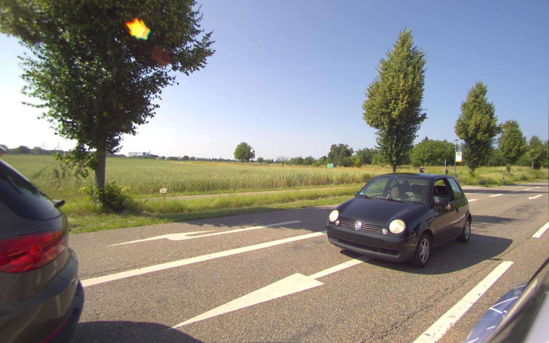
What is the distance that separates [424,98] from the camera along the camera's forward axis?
66.8ft

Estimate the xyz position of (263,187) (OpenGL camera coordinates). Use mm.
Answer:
(-470, -1238, -18956)

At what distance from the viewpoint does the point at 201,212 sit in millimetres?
8974

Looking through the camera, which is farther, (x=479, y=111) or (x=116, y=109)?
(x=479, y=111)

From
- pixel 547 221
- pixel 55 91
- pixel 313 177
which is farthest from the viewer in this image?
pixel 313 177

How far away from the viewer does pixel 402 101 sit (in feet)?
62.8

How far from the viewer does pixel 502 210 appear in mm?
10566

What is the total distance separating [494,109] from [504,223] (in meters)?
31.7

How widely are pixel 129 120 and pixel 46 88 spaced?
2.23m

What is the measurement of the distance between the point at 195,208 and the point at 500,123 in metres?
35.6

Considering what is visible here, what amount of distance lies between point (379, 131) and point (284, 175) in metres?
7.62

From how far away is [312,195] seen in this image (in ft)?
50.1

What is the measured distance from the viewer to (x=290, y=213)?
929cm

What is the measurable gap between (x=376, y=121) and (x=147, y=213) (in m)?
17.5

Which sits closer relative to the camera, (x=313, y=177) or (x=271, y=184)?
(x=271, y=184)

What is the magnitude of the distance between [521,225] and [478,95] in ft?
107

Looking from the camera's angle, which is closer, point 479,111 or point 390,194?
point 390,194

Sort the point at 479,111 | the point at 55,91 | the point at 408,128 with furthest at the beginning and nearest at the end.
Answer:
the point at 479,111 > the point at 408,128 > the point at 55,91

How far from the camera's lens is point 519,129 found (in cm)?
4602

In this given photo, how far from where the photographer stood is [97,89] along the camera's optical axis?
290 inches

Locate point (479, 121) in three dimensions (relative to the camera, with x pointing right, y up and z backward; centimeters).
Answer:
(2330, 507, -3176)

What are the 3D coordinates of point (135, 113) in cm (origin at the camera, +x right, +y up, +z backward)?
(-430, 167, -904)

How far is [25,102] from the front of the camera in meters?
7.75
